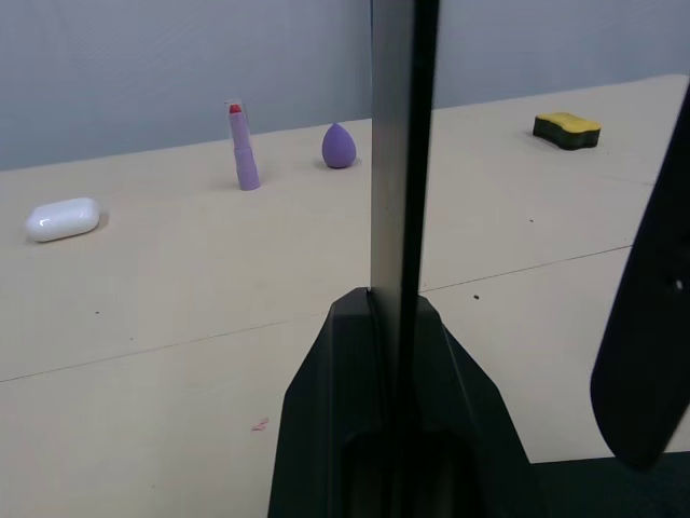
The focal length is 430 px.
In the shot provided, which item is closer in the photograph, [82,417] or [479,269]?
[82,417]

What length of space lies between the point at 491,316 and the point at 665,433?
155mm

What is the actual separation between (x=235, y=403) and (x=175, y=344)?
0.058 m

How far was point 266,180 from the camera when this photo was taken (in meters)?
0.424

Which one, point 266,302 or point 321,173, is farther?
point 321,173

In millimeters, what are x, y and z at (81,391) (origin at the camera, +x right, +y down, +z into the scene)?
(-120, 61, 200)

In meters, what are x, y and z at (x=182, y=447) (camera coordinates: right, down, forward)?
(-0.061, 0.074, 0.169)

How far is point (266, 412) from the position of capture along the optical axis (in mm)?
180

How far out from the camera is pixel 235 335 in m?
0.227

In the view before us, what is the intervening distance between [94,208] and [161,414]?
24.7 centimetres

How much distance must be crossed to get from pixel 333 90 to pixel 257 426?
0.698 metres

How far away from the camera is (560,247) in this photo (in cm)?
27.1

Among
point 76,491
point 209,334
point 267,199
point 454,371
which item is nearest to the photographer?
point 454,371

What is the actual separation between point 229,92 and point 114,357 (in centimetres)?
60.0

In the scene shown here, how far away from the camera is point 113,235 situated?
0.346 meters

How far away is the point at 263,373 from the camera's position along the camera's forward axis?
0.200m

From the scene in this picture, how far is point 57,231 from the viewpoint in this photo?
0.346 meters

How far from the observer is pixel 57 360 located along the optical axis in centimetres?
22.1

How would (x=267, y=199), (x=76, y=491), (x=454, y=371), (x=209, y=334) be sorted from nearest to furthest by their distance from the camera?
(x=454, y=371)
(x=76, y=491)
(x=209, y=334)
(x=267, y=199)

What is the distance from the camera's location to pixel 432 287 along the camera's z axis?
24.7 centimetres

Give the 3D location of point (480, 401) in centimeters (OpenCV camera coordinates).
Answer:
(2.2, 2.2, 6.6)

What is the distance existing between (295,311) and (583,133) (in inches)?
14.01

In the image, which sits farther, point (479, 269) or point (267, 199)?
point (267, 199)
